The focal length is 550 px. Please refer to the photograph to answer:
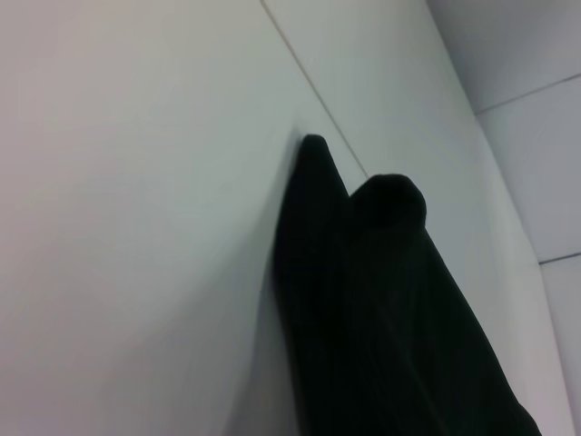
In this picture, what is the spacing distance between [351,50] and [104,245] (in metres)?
0.327

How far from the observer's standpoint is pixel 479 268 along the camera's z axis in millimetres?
637

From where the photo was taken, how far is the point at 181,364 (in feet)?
0.584

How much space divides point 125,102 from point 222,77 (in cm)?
7.3

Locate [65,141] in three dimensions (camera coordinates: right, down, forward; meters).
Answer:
(-0.064, -0.024, 0.163)

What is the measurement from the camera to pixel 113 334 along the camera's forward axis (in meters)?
0.158

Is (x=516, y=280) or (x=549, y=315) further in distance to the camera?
(x=549, y=315)

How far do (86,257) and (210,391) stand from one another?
0.063 m

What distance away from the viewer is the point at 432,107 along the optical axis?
653mm

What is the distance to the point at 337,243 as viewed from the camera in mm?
269

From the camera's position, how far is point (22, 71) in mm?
157

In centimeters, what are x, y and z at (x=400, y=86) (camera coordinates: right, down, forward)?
(11.5, -13.3, 54.6)

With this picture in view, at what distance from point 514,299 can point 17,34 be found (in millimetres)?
753

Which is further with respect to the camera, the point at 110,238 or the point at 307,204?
the point at 307,204

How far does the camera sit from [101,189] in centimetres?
17.0

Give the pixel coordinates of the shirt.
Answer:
(381, 318)

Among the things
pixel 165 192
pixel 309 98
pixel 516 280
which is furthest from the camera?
pixel 516 280

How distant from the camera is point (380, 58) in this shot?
510 mm

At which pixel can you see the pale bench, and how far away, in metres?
[137, 228], 0.179 metres
